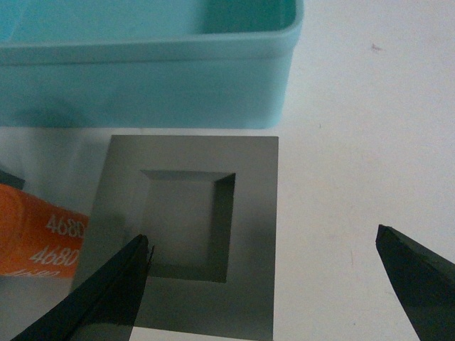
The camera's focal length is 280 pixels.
How far left/right must the TCP travel to sit in line with the orange cylinder near (39, 238)? Answer in a sentence.
=> Laterally, the orange cylinder near (39, 238) lies away from the gripper tips by 10.7 centimetres left.
Is the square-recess gray cube near (186, 214) right of the gripper or left of it? Answer in a sentence.
=> In this image, the square-recess gray cube near (186, 214) sits on the gripper's left.
What advance is still needed to bring the fingertips level with the square-recess gray cube near (186, 214)? Answer in a sentence.
=> Measured along the approach axis, the fingertips are short of the square-recess gray cube near (186, 214) by 3.7 centimetres.
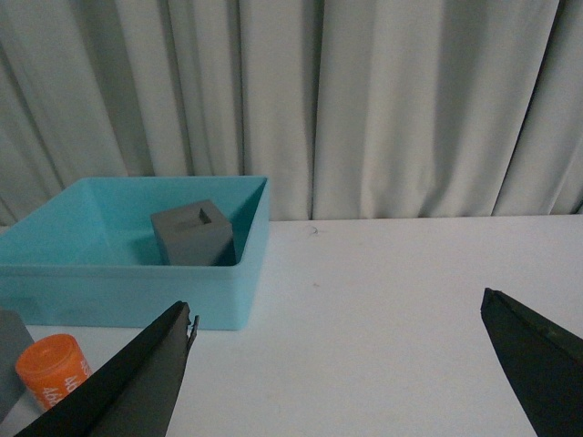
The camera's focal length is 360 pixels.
How far left/right must the TCP travel to sit in line with the orange cylinder near (54, 369)? Answer in a sentence.
=> Laterally, the orange cylinder near (54, 369) lies away from the gripper tips by 20.9 centimetres left.
Is the square-recess cube near (192, 235) right of the gripper or left of it? Answer in a sentence.
=> In this image, the square-recess cube near (192, 235) sits on the gripper's left.
What advance is still needed to bring the fingertips level with the orange cylinder near (54, 369)? Answer in a sentence.
=> Measured along the approach axis, the fingertips are short of the orange cylinder near (54, 369) by 12.4 centimetres.
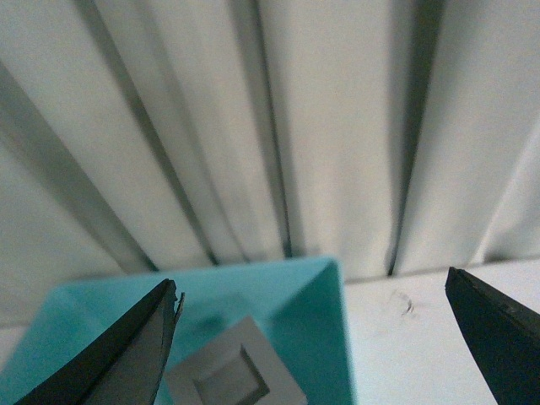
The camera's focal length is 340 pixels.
How far left/right must the TCP travel to sit in line with the square-recess cube near (231, 371)? Answer in a sentence.
=> Laterally, the square-recess cube near (231, 371) lies away from the gripper tips by 4.0 centimetres left.
What advance is still needed to bring the fingertips level with the square-recess cube near (231, 371)? Answer in a sentence.
=> Measured along the approach axis, the fingertips are short of the square-recess cube near (231, 371) by 9.3 centimetres.
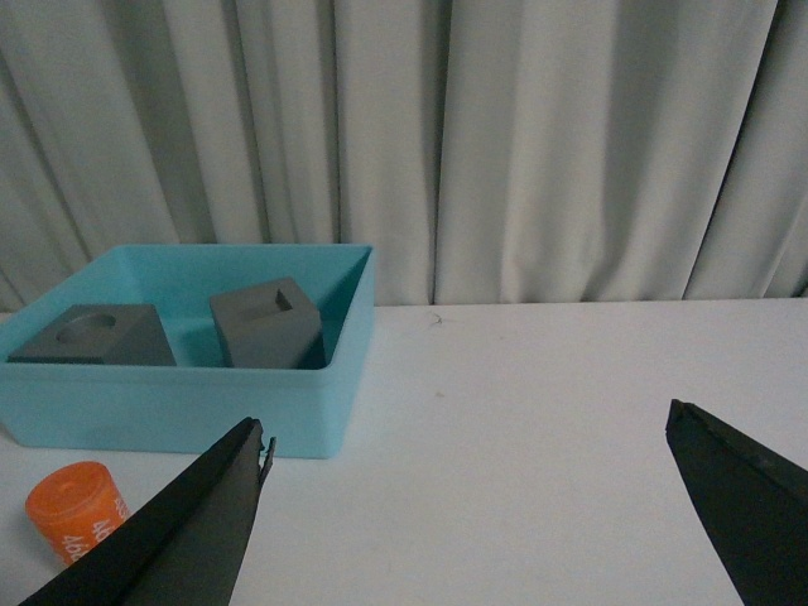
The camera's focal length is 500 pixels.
How far left/right must the TCP travel to sit in line with the orange cylinder near (80, 508)? Answer in a sentence.
=> Laterally, the orange cylinder near (80, 508) lies away from the gripper tips by 20.7 centimetres left.
What advance is still needed to bring the fingertips level with the orange cylinder near (80, 508)? Answer in a sentence.
=> Measured along the approach axis, the fingertips are short of the orange cylinder near (80, 508) by 12.6 centimetres.
